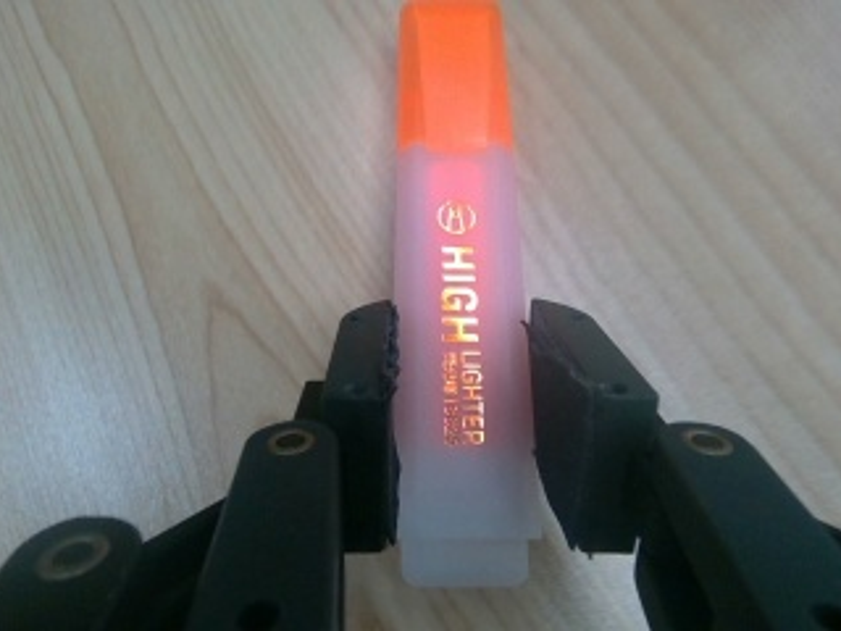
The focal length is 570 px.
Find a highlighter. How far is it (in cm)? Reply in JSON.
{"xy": [469, 524], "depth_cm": 7.9}
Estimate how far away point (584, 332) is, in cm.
8.3
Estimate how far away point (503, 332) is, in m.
0.088
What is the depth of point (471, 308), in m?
0.089
